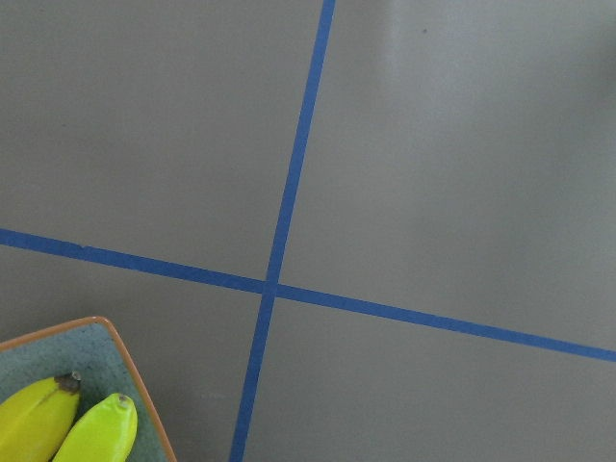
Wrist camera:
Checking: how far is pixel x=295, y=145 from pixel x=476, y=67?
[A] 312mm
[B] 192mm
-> [B] 192mm
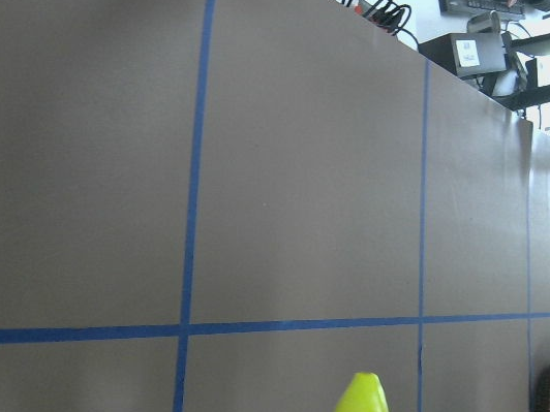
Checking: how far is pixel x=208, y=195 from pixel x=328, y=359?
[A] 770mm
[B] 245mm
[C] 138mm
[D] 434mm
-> [B] 245mm
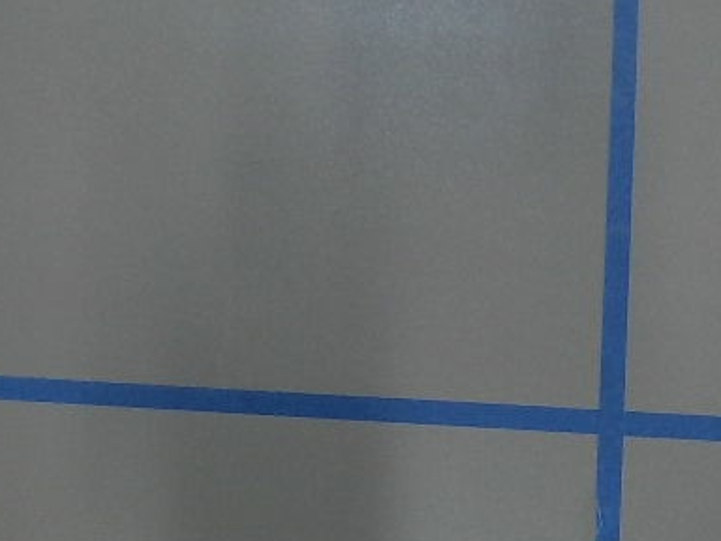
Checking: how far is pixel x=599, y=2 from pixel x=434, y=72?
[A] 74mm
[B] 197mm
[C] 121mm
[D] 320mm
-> [A] 74mm
